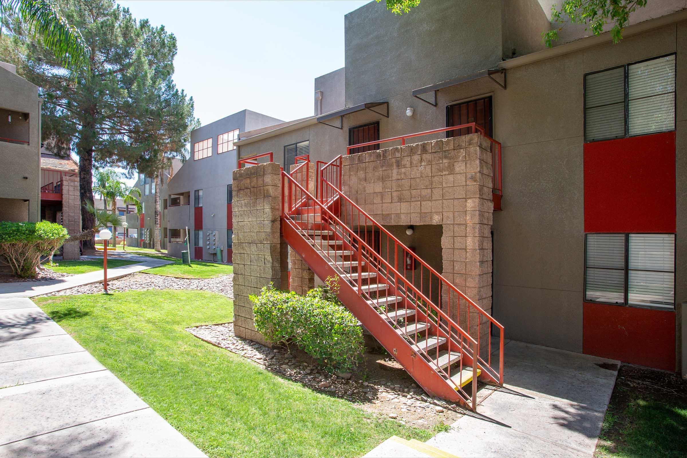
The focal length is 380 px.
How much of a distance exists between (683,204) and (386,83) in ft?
23.2

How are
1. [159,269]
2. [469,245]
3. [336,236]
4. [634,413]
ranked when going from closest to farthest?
[634,413] → [469,245] → [336,236] → [159,269]

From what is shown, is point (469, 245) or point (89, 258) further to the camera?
point (89, 258)

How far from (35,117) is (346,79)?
437 inches

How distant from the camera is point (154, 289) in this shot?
37.5ft

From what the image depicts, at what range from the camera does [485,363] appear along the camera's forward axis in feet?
18.8

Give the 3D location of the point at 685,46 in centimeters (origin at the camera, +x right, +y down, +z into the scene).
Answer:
(574, -306, 631)

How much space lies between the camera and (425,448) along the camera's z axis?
137 inches

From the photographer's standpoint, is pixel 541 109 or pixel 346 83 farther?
pixel 346 83

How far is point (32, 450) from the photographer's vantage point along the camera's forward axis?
10.3 feet

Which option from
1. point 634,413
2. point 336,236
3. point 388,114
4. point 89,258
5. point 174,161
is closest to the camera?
point 634,413

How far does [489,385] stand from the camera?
18.5 feet

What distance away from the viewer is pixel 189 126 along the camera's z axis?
23516mm

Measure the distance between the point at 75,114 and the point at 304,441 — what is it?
74.0 ft

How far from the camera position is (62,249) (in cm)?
1775

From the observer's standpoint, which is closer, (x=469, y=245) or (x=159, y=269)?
(x=469, y=245)

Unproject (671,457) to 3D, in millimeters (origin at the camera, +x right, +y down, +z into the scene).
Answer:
(3278, 2284, 3752)

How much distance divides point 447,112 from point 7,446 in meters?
9.20

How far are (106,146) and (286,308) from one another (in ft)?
64.4

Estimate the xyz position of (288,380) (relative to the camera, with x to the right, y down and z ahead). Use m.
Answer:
(-0.78, 2.14, 5.31)

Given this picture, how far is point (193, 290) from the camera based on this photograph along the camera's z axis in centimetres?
1213

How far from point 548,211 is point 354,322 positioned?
4926mm

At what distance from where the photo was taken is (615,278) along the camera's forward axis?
7.02m
